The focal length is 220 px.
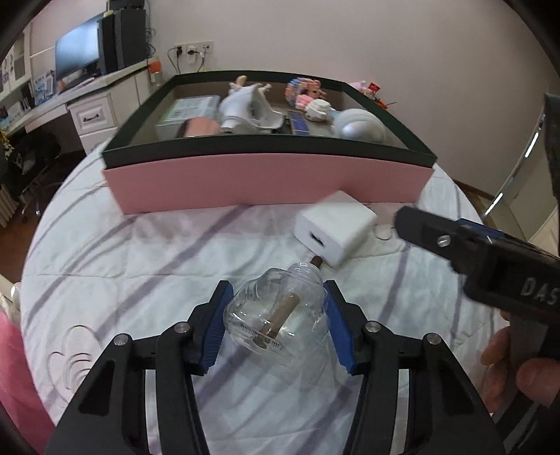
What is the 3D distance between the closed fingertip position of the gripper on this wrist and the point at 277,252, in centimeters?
2.3

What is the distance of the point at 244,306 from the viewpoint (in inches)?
4.25

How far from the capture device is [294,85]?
0.270 metres

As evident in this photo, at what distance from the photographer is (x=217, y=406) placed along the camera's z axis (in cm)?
7.7

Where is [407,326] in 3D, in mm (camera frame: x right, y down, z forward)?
(88, 64, 113)

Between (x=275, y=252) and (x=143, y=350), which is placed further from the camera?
(x=275, y=252)

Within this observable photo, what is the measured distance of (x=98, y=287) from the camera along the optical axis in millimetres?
103

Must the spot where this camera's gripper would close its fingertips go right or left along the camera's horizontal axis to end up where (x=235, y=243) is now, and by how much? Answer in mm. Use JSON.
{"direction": "left", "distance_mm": 26}

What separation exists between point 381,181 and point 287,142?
0.298 feet

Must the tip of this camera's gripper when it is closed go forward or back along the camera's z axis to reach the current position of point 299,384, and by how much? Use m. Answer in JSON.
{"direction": "back", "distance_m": 0.041}

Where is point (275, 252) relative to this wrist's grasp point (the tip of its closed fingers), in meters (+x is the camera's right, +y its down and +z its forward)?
(0.000, -0.020, 0.010)

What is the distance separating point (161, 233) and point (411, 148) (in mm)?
246

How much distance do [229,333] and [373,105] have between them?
301 mm

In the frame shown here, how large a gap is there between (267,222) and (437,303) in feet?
0.486

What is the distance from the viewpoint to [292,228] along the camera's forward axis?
0.509 feet

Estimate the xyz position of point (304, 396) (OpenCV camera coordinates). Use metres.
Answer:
(0.015, 0.085, 0.085)

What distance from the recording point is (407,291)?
130mm

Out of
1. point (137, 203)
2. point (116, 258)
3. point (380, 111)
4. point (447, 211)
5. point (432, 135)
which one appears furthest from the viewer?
point (432, 135)

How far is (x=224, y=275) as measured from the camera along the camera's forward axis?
0.125 metres

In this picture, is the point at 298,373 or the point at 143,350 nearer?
the point at 143,350

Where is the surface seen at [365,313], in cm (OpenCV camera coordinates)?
(5.6, 5.1, 11.9)

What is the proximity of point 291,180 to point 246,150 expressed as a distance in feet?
0.132

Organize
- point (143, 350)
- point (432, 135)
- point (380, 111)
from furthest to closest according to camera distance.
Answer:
1. point (432, 135)
2. point (380, 111)
3. point (143, 350)

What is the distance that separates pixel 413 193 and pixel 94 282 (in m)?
0.281

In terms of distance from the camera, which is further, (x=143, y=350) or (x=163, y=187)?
(x=163, y=187)

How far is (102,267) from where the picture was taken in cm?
11.2

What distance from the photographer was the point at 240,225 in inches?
5.91
